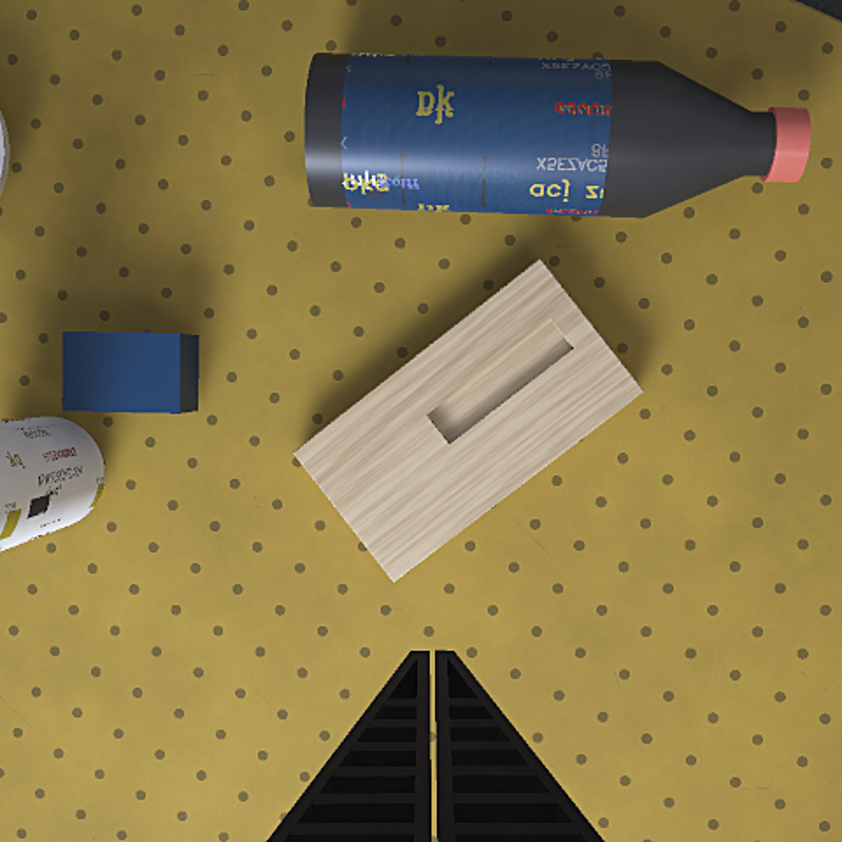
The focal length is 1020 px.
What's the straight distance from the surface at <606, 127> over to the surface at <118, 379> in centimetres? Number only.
23

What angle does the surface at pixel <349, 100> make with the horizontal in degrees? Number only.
10

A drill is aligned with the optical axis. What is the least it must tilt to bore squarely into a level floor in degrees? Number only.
5

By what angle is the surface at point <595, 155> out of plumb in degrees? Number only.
66

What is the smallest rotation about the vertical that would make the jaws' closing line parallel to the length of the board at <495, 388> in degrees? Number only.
37

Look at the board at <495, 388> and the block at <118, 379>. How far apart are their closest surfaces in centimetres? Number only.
5

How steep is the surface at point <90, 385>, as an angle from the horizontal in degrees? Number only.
0

